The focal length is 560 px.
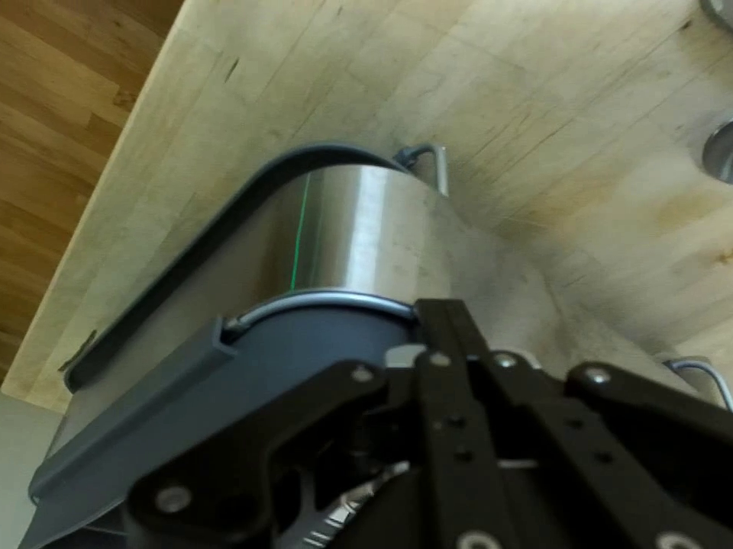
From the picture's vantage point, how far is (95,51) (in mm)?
1209

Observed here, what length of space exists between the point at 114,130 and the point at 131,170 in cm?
123.5

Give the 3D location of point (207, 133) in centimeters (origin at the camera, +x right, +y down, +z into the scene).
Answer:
(-7.8, -6.9, 27.1)

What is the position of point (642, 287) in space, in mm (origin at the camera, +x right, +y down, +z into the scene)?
(159, 7, 334)

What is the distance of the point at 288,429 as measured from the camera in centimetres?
10.0

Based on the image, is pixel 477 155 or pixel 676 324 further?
pixel 676 324

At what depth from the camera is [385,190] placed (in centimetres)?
20.5

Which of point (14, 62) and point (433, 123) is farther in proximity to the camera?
point (14, 62)

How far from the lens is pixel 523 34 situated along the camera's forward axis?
22.9cm

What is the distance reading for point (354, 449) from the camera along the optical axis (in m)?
0.123

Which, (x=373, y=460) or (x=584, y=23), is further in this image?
(x=584, y=23)

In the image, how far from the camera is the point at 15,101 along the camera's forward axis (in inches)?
51.96

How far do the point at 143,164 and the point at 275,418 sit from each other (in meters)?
0.223

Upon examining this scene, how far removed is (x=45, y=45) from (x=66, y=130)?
0.233 meters

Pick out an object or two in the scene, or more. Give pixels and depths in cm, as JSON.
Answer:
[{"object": "holder", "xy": [308, 335], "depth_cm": 16.5}]

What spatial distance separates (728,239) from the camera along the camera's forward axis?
0.304 metres

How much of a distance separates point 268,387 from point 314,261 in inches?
1.74

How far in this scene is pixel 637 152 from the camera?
0.876ft
